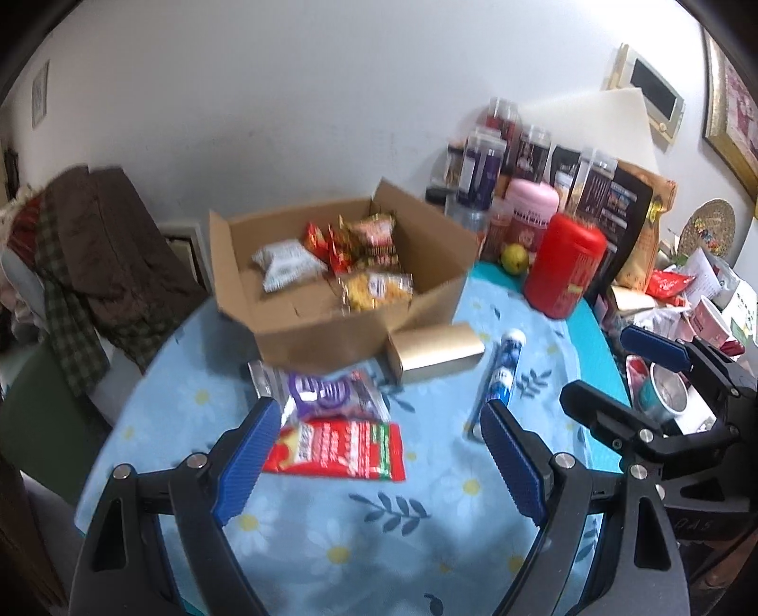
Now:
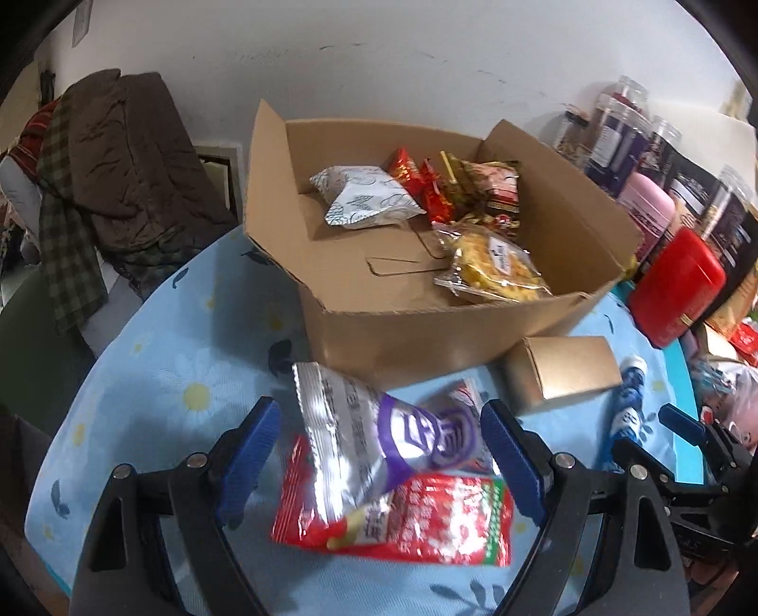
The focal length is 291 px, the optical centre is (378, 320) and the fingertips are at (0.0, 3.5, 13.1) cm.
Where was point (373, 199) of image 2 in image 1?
[291, 268]
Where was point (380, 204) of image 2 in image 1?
[296, 270]
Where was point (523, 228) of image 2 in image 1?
[404, 258]
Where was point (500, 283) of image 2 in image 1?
[372, 304]
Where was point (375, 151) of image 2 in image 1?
[293, 227]
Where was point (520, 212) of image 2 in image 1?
[396, 248]
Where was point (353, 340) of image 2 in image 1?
[275, 347]
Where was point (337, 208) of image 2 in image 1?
[269, 278]
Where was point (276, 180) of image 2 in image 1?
[229, 265]
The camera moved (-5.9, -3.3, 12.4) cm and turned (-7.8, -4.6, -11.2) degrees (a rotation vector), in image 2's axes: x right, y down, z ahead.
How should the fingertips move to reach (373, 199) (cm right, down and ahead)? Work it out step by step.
Match in image 1: (291, 268)
Lens distortion: too large to triangulate
Estimated depth ≈ 23.1 cm
Right of the camera ≈ -0.4 cm
Down from the camera ≈ -10.2 cm
Offset = (right, down, depth) - fingertips = (-0.4, -10.2, 23.1) - (0.0, 3.5, 13.1) = (-0.4, -13.7, 10.0) cm
Would the fingertips close on that exact spot? no
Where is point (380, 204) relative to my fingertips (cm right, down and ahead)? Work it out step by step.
Match in image 1: (296, 270)
Lens distortion: too large to triangulate
Estimated depth ≈ 23.4 cm
Right of the camera ≈ 0.2 cm
Down from the camera ≈ -9.8 cm
Offset = (right, down, depth) - fingertips = (0.2, -9.8, 23.4) - (0.0, 3.5, 13.1) = (0.2, -13.3, 10.3) cm
Would the fingertips close on that exact spot? no
